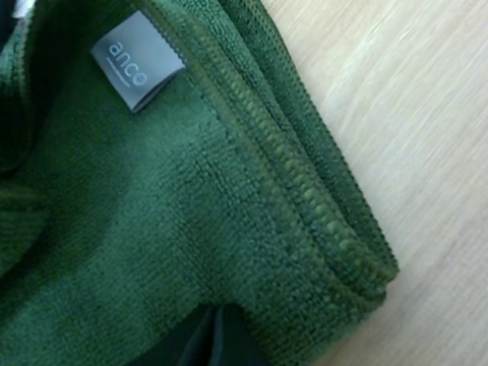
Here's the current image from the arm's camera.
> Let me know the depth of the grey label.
About 5.2 inches
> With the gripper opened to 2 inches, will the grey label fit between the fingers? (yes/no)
Yes
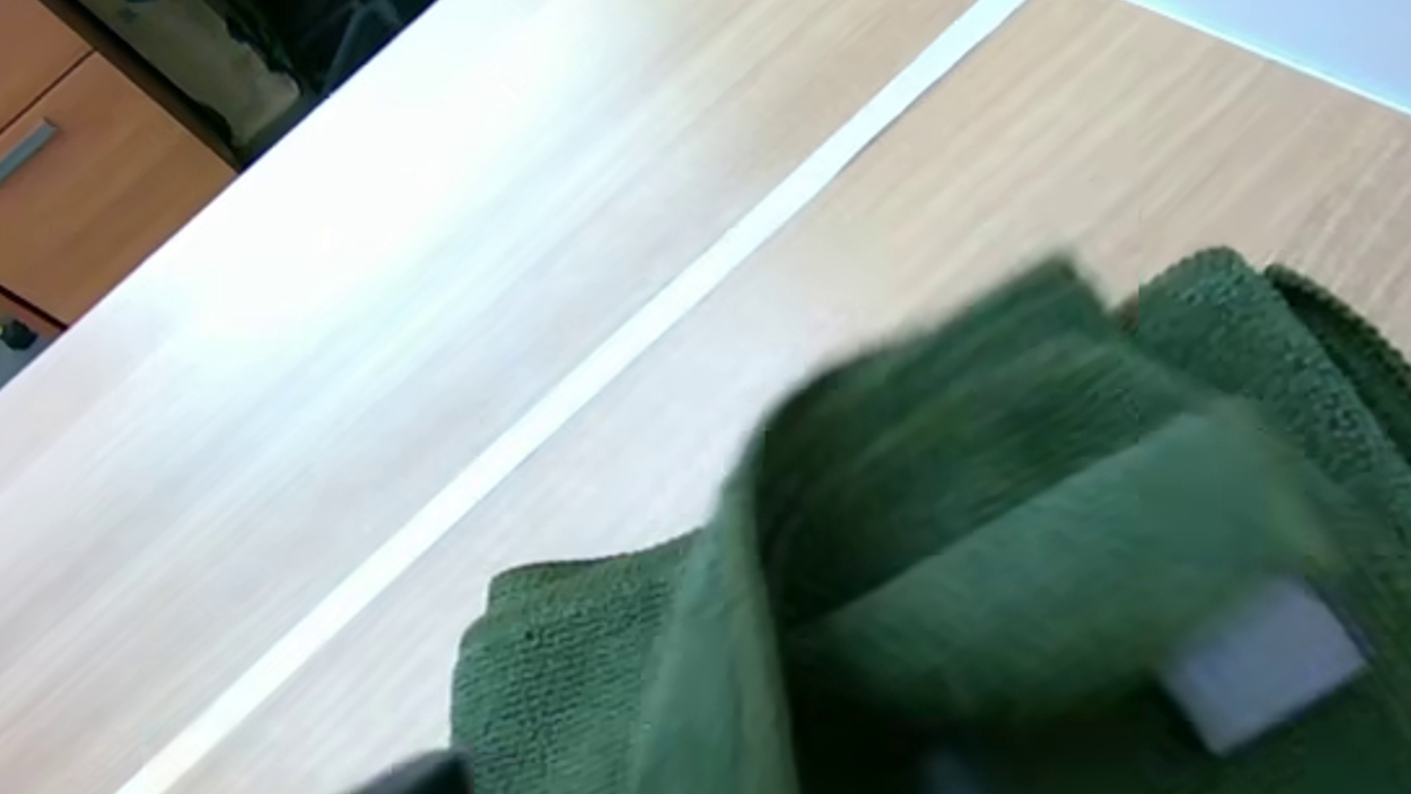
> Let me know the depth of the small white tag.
About 5.1 inches
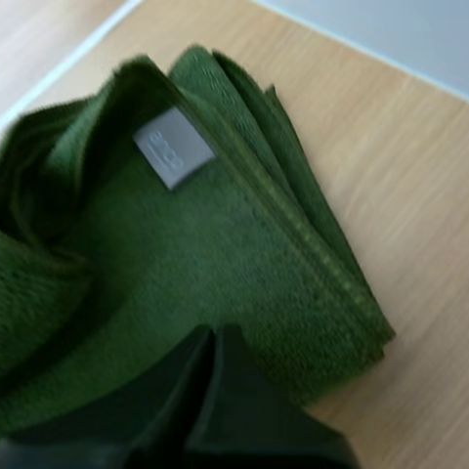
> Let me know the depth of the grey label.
About 6.4 inches
